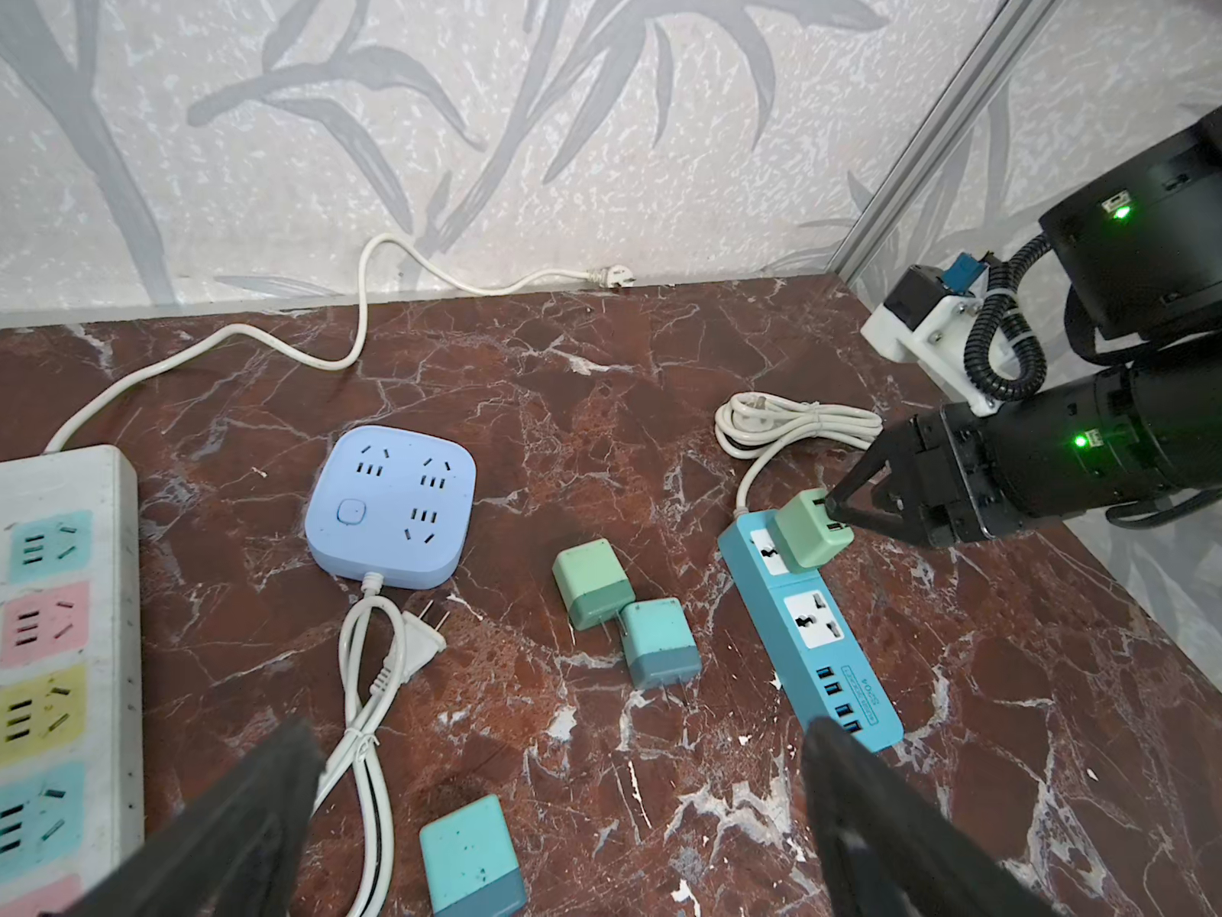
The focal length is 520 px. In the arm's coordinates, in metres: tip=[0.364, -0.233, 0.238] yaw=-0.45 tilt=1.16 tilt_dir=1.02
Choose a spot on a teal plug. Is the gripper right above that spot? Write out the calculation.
Teal plug: pixel (473, 870)
Spot straight below the gripper: (459, 848)
Error right in the image ≈ 0.007 m
Error up in the image ≈ -0.009 m
Image right, in the arm's axes = (cos(yaw), sin(yaw)) = (cos(-0.45), sin(-0.45)) = (0.900, -0.435)
Image up, in the arm's axes = (-sin(yaw), cos(yaw)) = (0.435, 0.900)
Move = error right × image right + error up × image up = 0.007 × (0.900, -0.435) + (-0.009) × (0.435, 0.900) = (0.002, -0.011) m
Target = tip + move = (0.364, -0.233) + (0.002, -0.011) = (0.366, -0.244) m
Length of the move = √(0.002² + (-0.011)²) = 0.011 m
Lined up (within 0.02 m)? 0.011 < 0.02, so yes
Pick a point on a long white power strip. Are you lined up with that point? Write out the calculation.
Long white power strip: pixel (14, 800)
Spot straight below the gripper: (459, 848)
Error right in the image ≈ -0.189 m
Error up in the image ≈ 0.014 m
Image right, in the arm's axes = (cos(yaw), sin(yaw)) = (cos(-0.45), sin(-0.45)) = (0.900, -0.435)
Image up, in the arm's axes = (-sin(yaw), cos(yaw)) = (0.435, 0.900)
Move = error right × image right + error up × image up = -0.189 × (0.900, -0.435) + 0.014 × (0.435, 0.900) = (-0.164, 0.095) m
Target = tip + move = (0.364, -0.233) + (-0.164, 0.095) = (0.200, -0.138) m
Length of the move = √((-0.164)² + 0.095²) = 0.190 m
Lined up (within 0.02 m)? 0.190 ≥ 0.02, so no
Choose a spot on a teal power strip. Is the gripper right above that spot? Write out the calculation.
Teal power strip: pixel (829, 682)
Spot straight below the gripper: (459, 848)
Error right in the image ≈ 0.228 m
Error up in the image ≈ 0.084 m
Image right, in the arm's axes = (cos(yaw), sin(yaw)) = (cos(-0.45), sin(-0.45)) = (0.900, -0.435)
Image up, in the arm's axes = (-sin(yaw), cos(yaw)) = (0.435, 0.900)
Move = error right × image right + error up × image up = 0.228 × (0.900, -0.435) + 0.084 × (0.435, 0.900) = (0.242, -0.024) m
Target = tip + move = (0.364, -0.233) + (0.242, -0.024) = (0.606, -0.257) m
Length of the move = √(0.242² + (-0.024)²) = 0.243 m
Lined up (within 0.02 m)? 0.243 ≥ 0.02, so no
